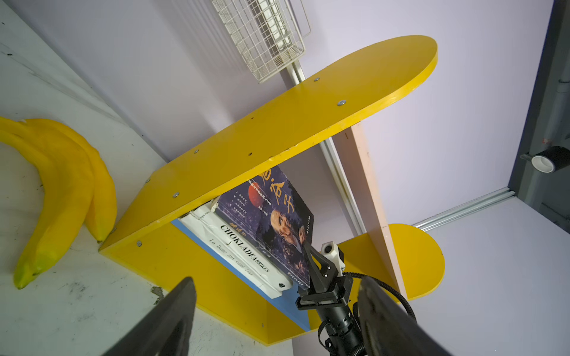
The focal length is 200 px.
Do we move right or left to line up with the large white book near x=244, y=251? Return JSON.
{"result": "left"}
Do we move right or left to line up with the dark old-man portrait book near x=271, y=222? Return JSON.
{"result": "left"}
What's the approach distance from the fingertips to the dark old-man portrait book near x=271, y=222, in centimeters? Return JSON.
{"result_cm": 20.1}
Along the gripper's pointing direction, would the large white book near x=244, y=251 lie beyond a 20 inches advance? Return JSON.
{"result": false}
